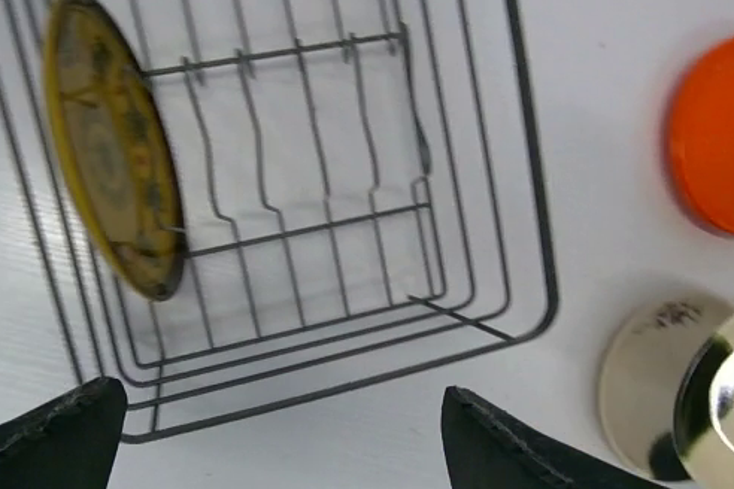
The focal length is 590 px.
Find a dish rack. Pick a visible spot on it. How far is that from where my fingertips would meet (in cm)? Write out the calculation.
Where the fingertips would meet: at (278, 396), depth ≈ 14.9 cm
Dish rack: at (340, 130), depth ≈ 39.3 cm
Ahead = object depth - fingertip depth = 39.3 - 14.9 = 24.4 cm
Right of the fingertips ≈ 3.2 cm
Down from the fingertips ≈ -15.1 cm
Straight-line distance = √(ahead² + right² + down²) = √(24.4² + 3.2² + (-15.1)²) = 28.9 cm
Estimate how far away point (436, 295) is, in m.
0.42
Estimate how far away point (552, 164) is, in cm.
42.9
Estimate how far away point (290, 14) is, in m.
0.38
